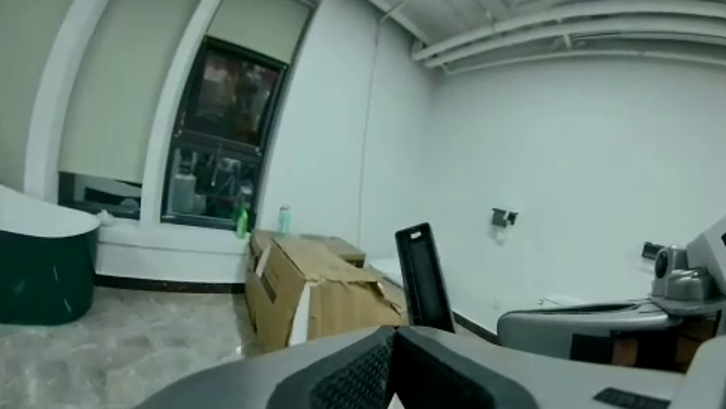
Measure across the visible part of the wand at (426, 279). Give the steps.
Real size ≈ 4.2 cm
Endpoints: (402, 285), (442, 276)
Size in the image = sqrt((442 - 402)^2 + (285 - 276)^2) = 41 px
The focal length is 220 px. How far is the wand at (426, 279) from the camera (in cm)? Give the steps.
Distance from the camera = focal length * real size / size in the image = 220 * 4.2 / 41 = 22.5 cm
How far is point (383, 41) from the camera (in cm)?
187.5
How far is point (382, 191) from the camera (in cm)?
216.4
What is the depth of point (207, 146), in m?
1.385
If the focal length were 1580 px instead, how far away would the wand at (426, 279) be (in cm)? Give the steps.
Distance from the camera = focal length * real size / size in the image = 1580 * 4.2 / 41 = 161.9 cm
